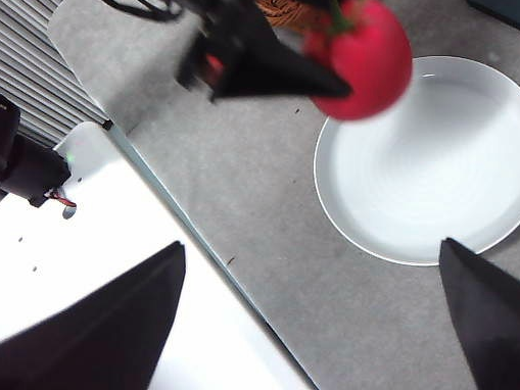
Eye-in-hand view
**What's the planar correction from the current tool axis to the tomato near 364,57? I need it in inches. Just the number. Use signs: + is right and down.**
1.2, -0.8

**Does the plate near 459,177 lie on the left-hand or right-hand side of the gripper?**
right

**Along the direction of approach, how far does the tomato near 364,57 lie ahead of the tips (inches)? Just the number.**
6.6

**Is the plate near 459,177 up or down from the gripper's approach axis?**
down

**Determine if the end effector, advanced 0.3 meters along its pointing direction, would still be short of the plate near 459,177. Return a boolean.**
false

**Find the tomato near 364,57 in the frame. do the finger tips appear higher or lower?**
lower

